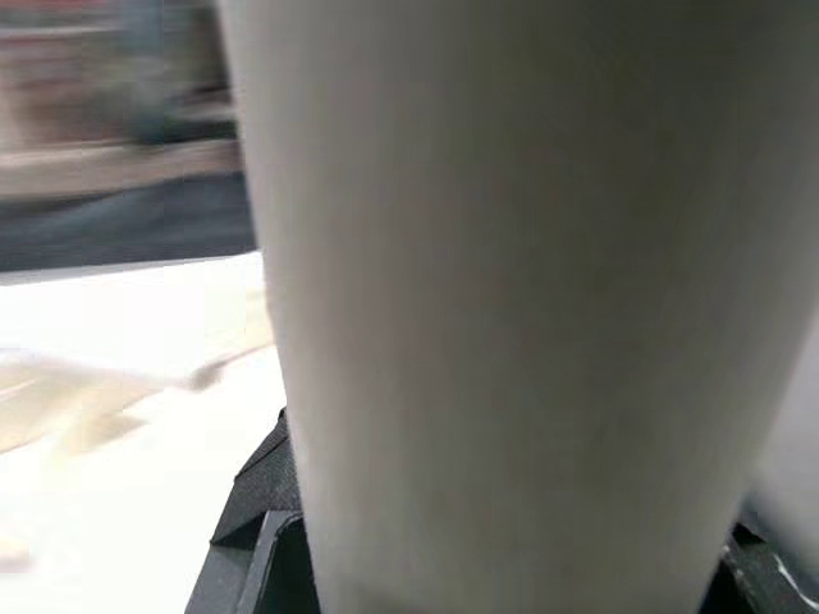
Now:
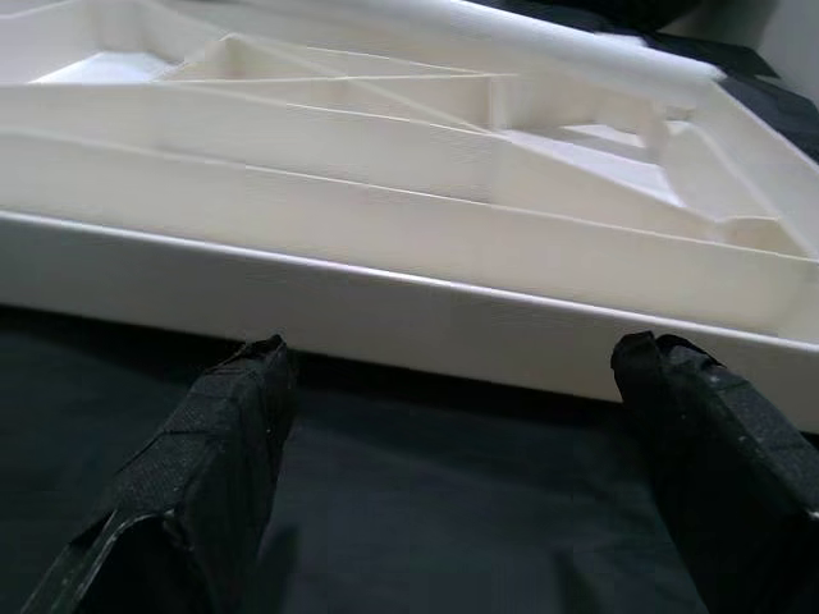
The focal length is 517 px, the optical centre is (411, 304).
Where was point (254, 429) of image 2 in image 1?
on the gripper
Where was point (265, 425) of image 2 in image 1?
on the gripper
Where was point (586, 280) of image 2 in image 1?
out of view
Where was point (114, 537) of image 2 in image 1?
on the gripper
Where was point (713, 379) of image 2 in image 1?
on the gripper
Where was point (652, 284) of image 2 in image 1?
out of view
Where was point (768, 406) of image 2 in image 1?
on the gripper
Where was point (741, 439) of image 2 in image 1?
on the gripper
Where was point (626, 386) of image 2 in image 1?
on the gripper
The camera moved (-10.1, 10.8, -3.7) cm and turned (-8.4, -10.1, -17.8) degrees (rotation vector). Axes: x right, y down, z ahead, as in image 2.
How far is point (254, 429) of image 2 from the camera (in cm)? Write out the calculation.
Same point in image 1: it moves with the camera, so can't triangulate
Depth ≈ 7.8 cm
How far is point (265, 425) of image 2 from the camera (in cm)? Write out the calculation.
Same point in image 1: it moves with the camera, so can't triangulate
Depth ≈ 8.4 cm
